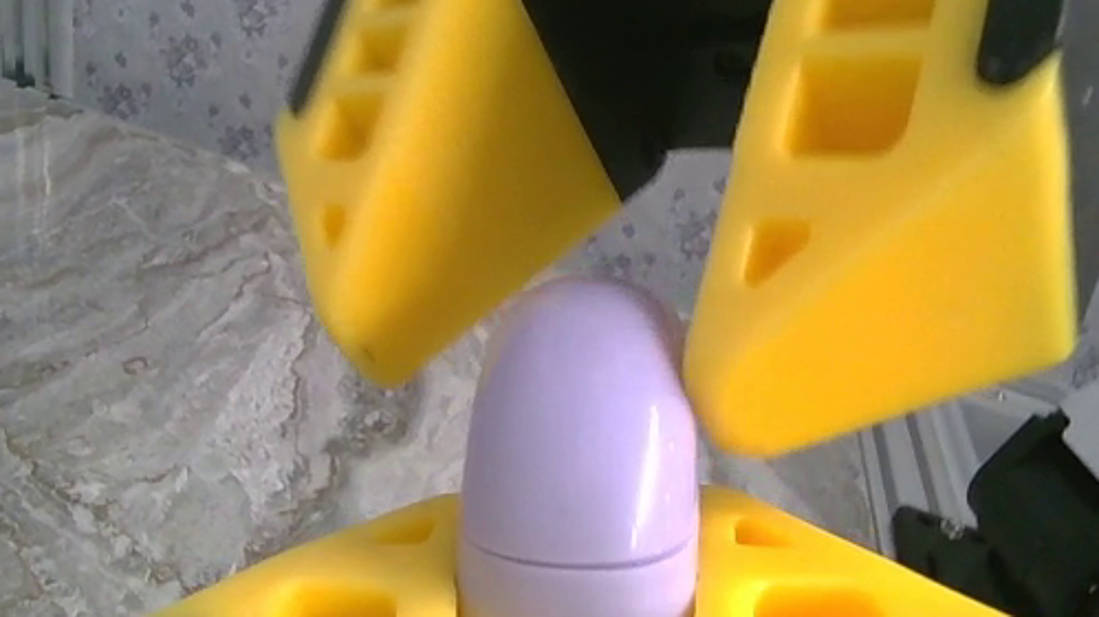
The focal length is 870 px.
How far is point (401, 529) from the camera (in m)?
0.077
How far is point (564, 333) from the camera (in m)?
0.071
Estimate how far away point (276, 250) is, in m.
0.595
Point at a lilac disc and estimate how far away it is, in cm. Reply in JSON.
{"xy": [578, 441], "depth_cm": 6.5}
